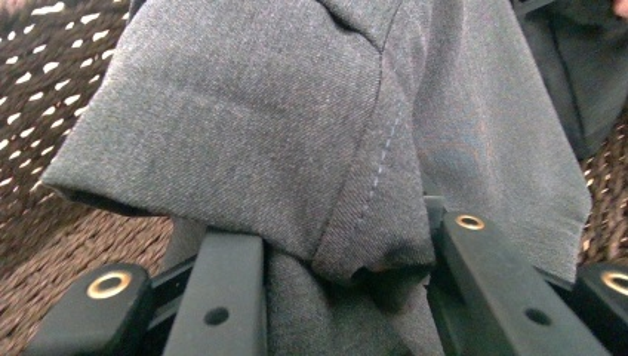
distance from camera to pixel (216, 48) (millimetres): 76
lens-to-pixel (350, 275) distance (millimetres): 74
pixel (408, 178) distance from lens (millimetres): 76
